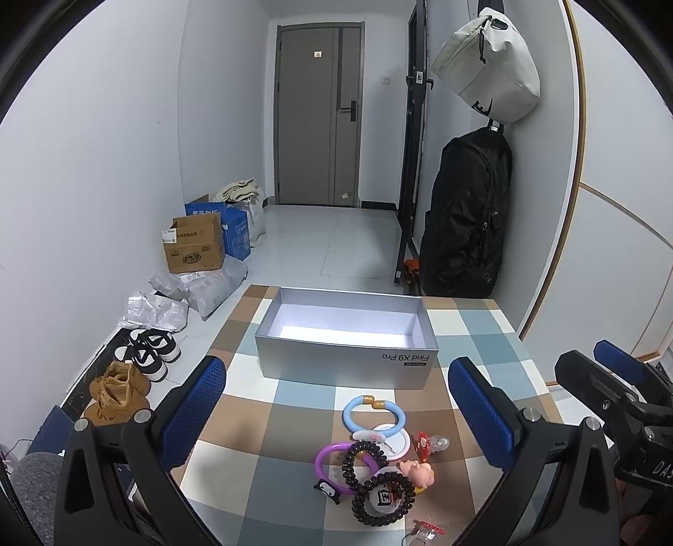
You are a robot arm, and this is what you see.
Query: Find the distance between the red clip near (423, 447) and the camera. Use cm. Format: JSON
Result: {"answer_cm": 18.0}
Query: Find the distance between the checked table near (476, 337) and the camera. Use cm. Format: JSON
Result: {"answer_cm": 33.0}
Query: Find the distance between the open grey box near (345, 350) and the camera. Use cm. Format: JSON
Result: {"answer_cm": 23.4}
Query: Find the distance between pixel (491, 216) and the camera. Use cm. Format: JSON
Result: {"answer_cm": 47.8}
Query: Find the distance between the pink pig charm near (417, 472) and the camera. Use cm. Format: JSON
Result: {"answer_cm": 15.4}
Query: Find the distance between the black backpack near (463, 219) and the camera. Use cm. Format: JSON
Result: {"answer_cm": 50.8}
